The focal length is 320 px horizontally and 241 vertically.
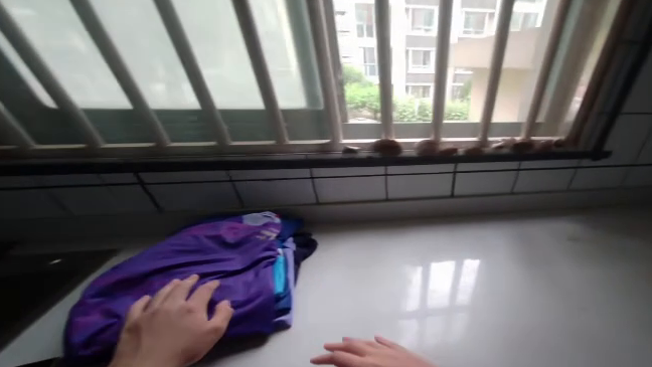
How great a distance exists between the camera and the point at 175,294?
39.5 centimetres

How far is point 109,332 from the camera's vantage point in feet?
1.358

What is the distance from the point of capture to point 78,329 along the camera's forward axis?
0.415m

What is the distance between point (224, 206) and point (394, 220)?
349 mm

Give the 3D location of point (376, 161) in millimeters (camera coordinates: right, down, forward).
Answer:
(102, -60, 663)

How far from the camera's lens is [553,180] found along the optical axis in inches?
25.93

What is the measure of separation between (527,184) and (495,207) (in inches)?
4.08

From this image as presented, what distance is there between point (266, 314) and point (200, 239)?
0.201 metres

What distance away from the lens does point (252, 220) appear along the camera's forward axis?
0.619 m

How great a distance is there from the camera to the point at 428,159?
65.4 centimetres

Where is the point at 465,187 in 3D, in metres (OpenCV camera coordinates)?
(0.308, 0.003, 0.681)

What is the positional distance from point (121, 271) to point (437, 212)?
1.822 feet

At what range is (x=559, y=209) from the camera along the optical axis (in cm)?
63.5

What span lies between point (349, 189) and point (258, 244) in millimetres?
253

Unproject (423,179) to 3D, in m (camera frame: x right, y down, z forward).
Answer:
(0.206, -0.017, 0.680)

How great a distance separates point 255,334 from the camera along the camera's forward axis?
403mm

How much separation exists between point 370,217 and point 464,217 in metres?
0.216

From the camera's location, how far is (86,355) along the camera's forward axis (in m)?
0.384
